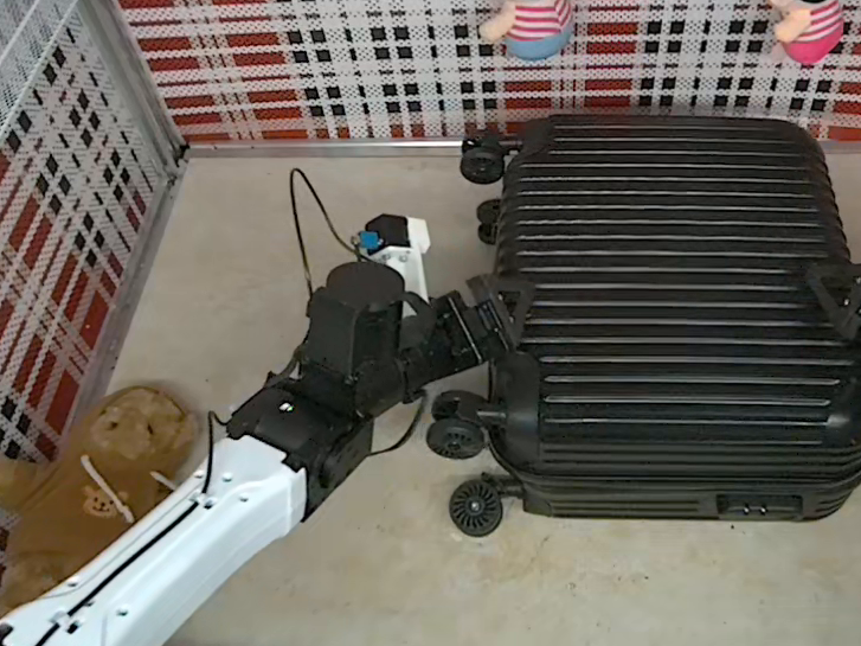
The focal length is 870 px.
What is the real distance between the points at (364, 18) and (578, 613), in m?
0.755
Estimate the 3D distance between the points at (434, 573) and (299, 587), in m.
0.134
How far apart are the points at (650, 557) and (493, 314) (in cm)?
33.9
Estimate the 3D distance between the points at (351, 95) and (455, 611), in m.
0.711
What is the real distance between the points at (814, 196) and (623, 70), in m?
0.388
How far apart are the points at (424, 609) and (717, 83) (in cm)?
78.5
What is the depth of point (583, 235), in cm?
85.8
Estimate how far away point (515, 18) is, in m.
0.997
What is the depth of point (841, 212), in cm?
92.0
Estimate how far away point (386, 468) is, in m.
0.930
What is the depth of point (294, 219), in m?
0.615
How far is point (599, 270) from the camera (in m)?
0.851
